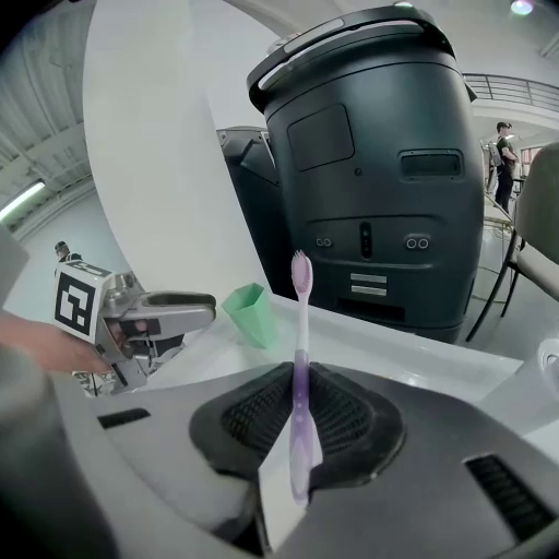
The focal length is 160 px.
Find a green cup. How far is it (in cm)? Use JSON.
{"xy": [257, 311], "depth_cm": 21.6}
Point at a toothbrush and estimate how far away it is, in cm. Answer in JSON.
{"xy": [302, 276], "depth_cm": 13.1}
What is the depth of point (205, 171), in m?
0.25
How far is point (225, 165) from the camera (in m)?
0.28
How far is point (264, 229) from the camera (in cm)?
69.1
